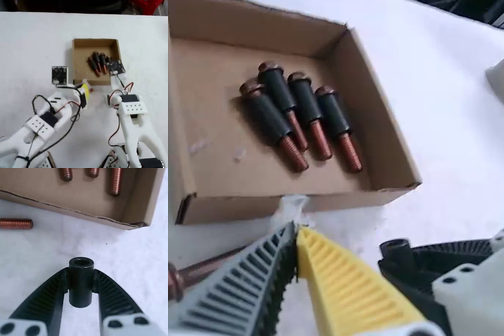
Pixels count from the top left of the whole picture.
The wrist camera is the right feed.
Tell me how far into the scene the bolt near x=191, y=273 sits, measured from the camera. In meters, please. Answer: 0.161 meters
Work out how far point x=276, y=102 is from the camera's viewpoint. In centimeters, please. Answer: 24.0 centimeters
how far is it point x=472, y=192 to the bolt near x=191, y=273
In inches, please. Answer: 10.4 inches
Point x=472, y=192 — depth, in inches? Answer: 12.9 inches
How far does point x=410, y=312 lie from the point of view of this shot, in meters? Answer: 0.082 meters
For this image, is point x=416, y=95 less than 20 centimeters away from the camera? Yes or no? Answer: No
